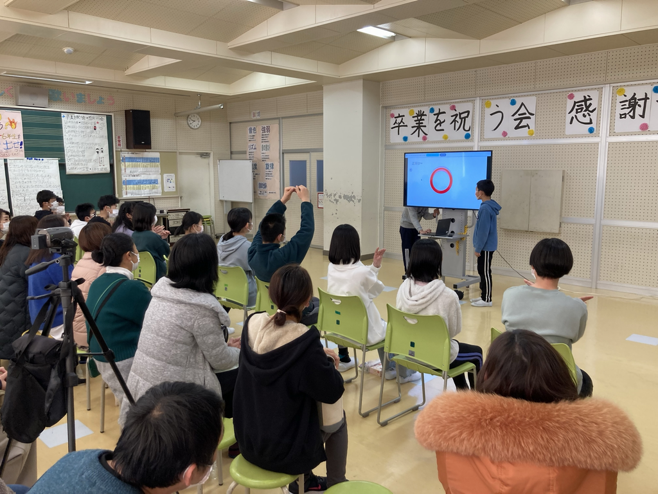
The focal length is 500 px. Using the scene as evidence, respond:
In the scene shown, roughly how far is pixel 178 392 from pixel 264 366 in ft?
2.01

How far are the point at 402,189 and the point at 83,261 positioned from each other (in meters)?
5.48

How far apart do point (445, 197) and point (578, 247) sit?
5.63 ft

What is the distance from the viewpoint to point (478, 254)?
18.0 ft

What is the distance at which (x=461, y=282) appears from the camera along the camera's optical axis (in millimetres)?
5766

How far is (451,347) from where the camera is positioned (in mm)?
2645

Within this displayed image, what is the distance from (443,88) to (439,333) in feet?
17.2

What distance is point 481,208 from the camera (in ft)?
17.7

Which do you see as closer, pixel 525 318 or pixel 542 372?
pixel 542 372

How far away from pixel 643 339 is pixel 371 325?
8.91 ft

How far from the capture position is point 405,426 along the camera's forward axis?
2875mm

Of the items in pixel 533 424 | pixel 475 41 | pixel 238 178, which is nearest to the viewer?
pixel 533 424

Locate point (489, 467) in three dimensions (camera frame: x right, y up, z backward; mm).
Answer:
(375, -514, -1153)

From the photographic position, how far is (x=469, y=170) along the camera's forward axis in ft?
19.4

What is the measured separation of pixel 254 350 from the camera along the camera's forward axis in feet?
5.61

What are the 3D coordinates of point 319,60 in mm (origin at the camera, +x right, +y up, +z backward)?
(-131, 2633, -6984)

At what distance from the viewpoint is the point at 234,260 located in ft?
13.5

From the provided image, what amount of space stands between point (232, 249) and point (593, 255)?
172 inches

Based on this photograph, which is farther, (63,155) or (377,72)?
(63,155)

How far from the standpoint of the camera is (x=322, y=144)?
28.9ft

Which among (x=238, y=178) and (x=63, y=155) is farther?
(x=238, y=178)

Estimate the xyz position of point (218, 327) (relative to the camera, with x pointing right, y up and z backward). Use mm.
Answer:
(-463, -339, -2080)

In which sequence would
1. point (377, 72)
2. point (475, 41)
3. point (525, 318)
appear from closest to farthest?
point (525, 318) < point (475, 41) < point (377, 72)
